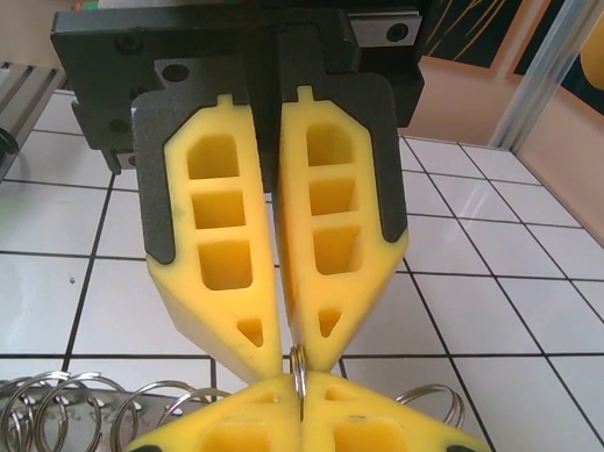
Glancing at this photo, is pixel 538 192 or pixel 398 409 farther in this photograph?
pixel 538 192

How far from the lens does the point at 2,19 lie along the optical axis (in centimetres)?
58.5

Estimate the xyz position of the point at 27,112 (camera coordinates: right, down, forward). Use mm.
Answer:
(-325, -135, 535)

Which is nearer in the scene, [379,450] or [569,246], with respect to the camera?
[379,450]

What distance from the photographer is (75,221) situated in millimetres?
414

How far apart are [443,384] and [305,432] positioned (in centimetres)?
33.6

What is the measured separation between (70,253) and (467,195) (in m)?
0.485

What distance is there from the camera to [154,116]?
0.101 meters

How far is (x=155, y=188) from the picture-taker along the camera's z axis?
97mm

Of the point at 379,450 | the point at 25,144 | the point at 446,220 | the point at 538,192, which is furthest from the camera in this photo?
the point at 538,192

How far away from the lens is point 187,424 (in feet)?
0.228

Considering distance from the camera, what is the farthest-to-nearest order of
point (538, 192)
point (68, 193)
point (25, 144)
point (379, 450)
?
1. point (538, 192)
2. point (25, 144)
3. point (68, 193)
4. point (379, 450)

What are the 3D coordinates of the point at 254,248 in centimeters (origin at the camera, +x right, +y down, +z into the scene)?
(-1.0, 0.5, 9.7)

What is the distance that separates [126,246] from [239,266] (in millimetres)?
333

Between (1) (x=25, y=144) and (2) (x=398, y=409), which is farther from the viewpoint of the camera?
(1) (x=25, y=144)

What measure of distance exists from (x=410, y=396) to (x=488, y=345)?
0.357 feet

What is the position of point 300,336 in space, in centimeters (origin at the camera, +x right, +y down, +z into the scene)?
(0.0, 2.4, 9.9)

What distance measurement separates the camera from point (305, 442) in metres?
0.064

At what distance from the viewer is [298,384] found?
0.273 feet

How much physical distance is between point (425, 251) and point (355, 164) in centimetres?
41.9

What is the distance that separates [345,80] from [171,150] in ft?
0.142

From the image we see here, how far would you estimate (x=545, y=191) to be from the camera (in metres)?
0.688

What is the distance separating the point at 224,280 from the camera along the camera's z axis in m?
0.106
